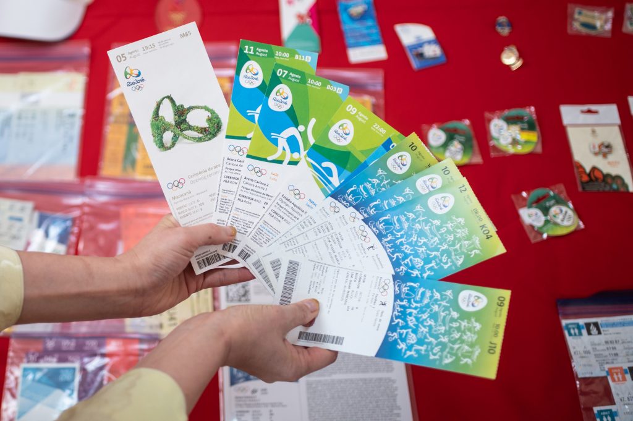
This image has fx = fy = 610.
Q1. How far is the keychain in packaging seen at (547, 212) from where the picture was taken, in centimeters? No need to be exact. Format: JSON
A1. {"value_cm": 68}

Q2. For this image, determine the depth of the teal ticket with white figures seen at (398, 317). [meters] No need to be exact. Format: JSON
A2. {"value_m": 0.51}

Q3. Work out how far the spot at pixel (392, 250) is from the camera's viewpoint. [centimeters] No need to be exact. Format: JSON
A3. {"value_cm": 51}

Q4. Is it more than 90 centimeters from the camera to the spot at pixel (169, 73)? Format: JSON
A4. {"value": false}

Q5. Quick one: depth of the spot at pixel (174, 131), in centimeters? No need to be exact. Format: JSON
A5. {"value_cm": 53}

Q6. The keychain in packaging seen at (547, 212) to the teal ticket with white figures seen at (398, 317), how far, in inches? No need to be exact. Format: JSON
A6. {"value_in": 11}

